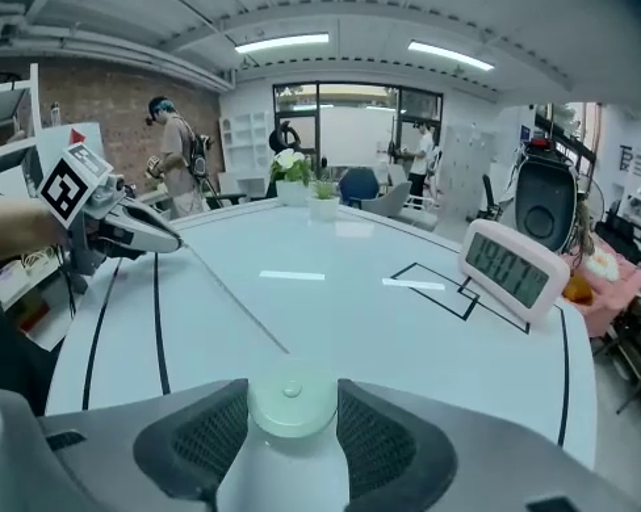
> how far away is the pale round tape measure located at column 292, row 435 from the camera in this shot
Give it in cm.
Approx. 7.3 centimeters.
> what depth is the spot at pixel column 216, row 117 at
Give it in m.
Approx. 3.358 meters.
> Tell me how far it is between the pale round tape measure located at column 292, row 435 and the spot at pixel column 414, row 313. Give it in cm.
Approx. 16.1 centimeters.
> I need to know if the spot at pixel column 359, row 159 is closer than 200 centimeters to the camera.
No.
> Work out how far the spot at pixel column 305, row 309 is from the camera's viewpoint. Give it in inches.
Approx. 7.4 inches.
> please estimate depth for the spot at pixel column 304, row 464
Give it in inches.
Approx. 2.8 inches.
